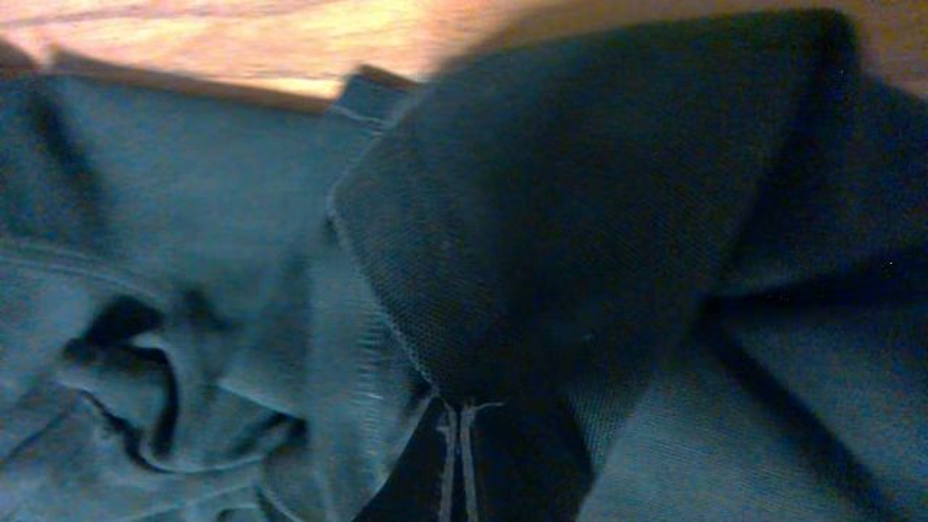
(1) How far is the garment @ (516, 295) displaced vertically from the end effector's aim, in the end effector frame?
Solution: up by 0.6 in
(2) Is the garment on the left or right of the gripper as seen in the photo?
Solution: right
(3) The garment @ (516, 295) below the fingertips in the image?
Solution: no
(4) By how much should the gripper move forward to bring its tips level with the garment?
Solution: 1.2 in
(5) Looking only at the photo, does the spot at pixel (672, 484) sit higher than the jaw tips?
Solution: no
